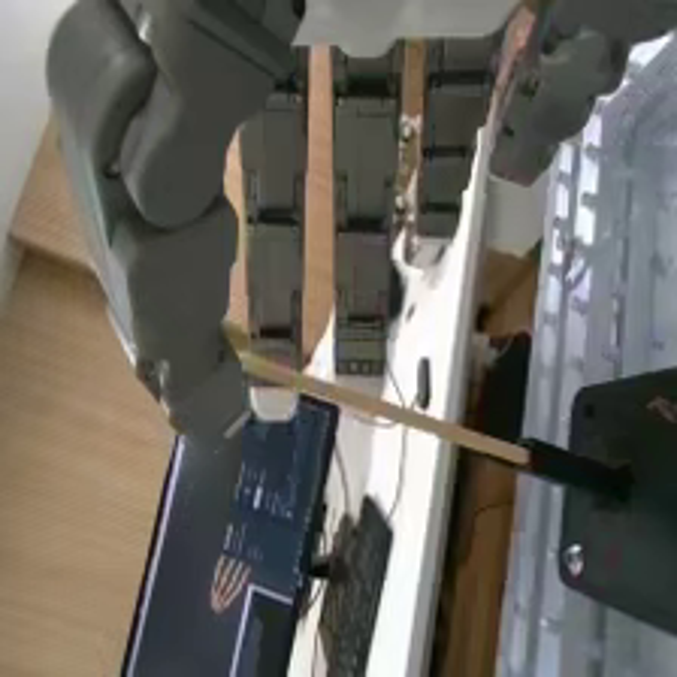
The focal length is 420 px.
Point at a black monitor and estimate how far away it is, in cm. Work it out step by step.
Pixel: (237, 524)
Endpoints: (159, 523), (309, 559)
Span in pixels = √((309 − 159)² + (559 − 523)²) = 154 px
True span ≈ 31.5 cm
Distance from the camera = focal length × true span ÷ span in pixels = 420 × 31.5 ÷ 154 = 85.9 cm
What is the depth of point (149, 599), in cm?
83.4
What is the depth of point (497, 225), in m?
0.66
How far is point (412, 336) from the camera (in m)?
0.77
